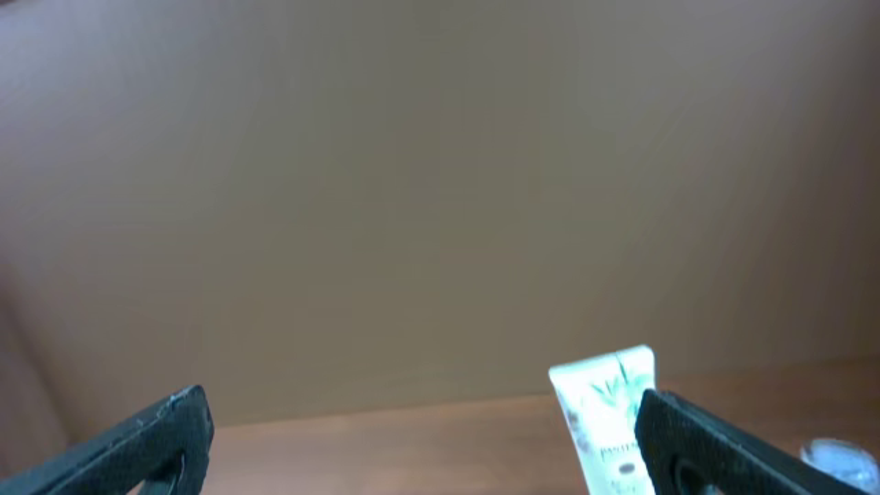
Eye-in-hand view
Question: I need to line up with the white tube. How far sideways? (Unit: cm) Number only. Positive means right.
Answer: 12.2

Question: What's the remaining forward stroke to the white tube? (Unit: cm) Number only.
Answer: 18.8

